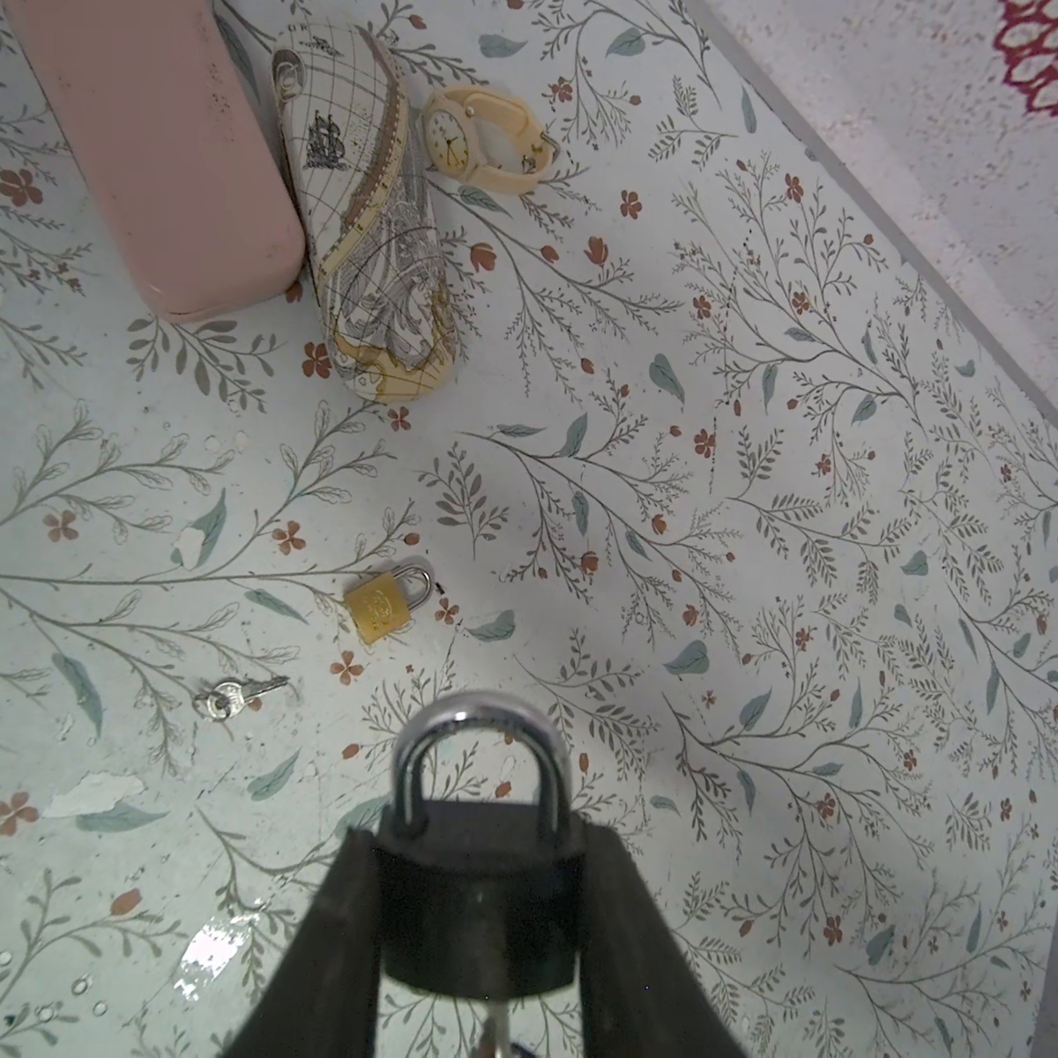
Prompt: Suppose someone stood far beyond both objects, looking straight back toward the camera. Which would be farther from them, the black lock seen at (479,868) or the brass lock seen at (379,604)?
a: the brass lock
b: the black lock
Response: b

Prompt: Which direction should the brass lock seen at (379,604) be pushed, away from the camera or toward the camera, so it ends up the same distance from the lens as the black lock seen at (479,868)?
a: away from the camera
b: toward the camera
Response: b

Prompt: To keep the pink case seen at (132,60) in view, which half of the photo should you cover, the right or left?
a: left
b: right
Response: b

